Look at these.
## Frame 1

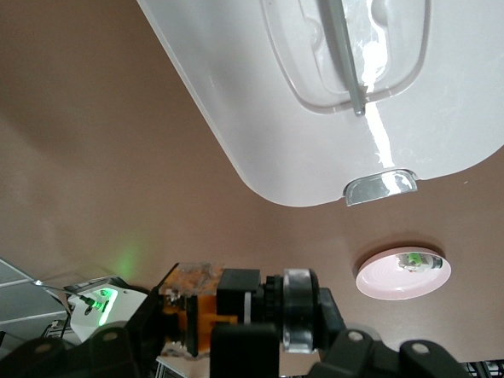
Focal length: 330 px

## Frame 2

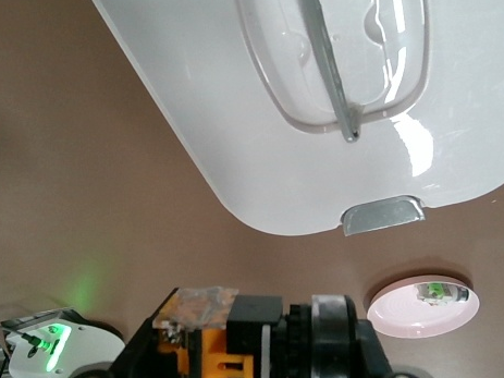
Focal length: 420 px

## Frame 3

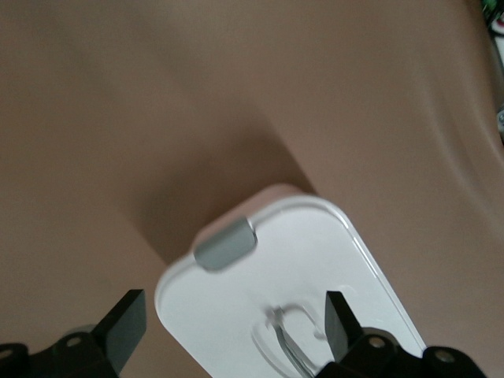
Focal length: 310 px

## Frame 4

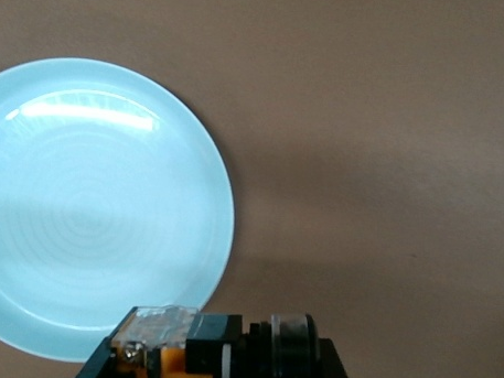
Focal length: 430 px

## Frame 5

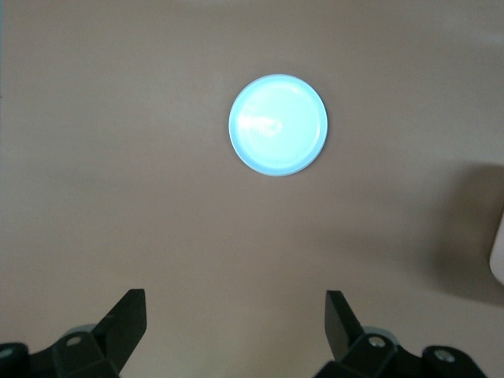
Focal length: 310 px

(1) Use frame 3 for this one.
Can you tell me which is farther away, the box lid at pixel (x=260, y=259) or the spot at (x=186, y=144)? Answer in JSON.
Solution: {"result": "spot at (x=186, y=144)"}
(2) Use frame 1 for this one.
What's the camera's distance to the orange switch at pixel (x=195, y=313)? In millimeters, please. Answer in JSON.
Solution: {"result_mm": 130}
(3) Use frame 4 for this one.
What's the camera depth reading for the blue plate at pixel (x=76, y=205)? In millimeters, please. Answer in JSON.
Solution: {"result_mm": 265}
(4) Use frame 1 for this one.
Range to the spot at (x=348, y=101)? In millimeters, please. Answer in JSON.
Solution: {"result_mm": 245}
